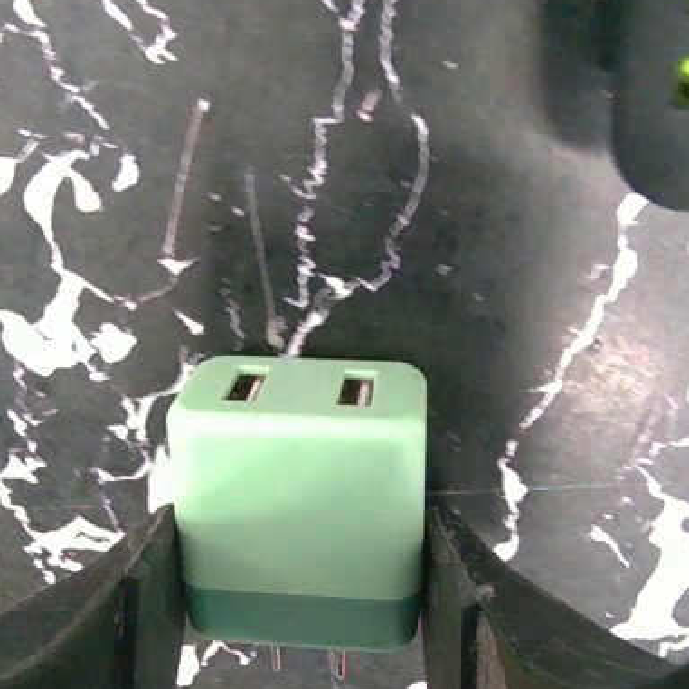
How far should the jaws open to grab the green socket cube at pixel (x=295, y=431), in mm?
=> ~40 mm
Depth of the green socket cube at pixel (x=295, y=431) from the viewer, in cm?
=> ~11.8 cm
